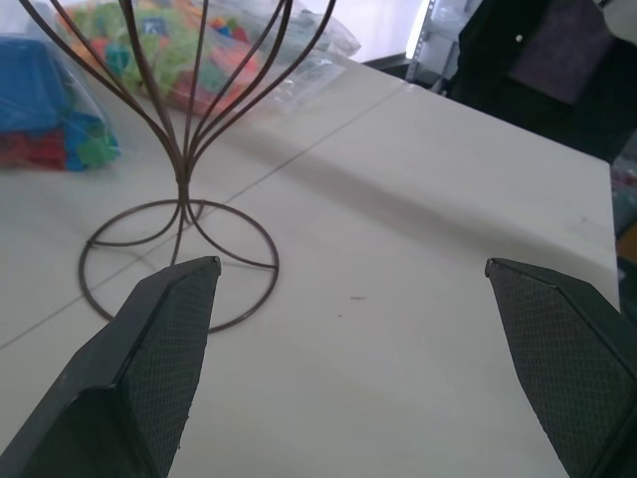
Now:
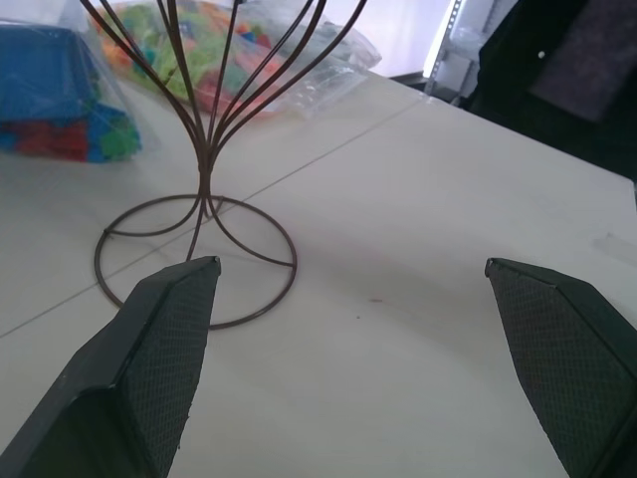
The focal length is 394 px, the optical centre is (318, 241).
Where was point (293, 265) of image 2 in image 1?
[275, 267]
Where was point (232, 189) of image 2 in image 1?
[212, 192]
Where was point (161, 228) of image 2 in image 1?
[144, 236]
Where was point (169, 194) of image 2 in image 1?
[150, 200]
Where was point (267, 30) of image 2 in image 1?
[243, 23]
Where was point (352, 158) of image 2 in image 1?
[332, 153]
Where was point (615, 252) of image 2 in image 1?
[589, 236]
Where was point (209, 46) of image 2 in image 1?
[184, 43]
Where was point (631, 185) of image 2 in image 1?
[607, 167]
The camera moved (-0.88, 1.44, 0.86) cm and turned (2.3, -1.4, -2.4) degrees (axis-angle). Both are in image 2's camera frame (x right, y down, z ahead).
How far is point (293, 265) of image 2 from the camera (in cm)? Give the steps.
Same point in image 1: (275, 267)
Lens distortion: small
Corrected for the turn = (275, 267) rotated by (-2.3, 1.4, 2.4) degrees = (283, 281)
Shift in y = 281 − 265 = 16 px
Pixels from centre = 281 − 241 = 40 px
Depth = (focal length × move down − pixels from centre × move ahead) ÷ shift = (394 × 1.44 − 40 × 0.86) ÷ 16 = (567.36 − 34.4) ÷ 16 = 532.96 ÷ 16 = 33.3 cm
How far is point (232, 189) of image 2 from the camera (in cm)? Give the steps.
Same point in image 1: (212, 192)
Lens distortion: small
Corrected for the turn = (212, 192) rotated by (-2.3, 1.4, 2.4) degrees = (224, 204)
Shift in y = 204 − 189 = 15 px
Pixels from centre = 204 − 241 = -37 px
Depth = (focal length × move down − pixels from centre × move ahead) ÷ shift = (394 × 1.44 − (-37) × 0.86) ÷ 15 = (567.36 − (-31.82)) ÷ 15 = 599.18 ÷ 15 = 39.9 cm
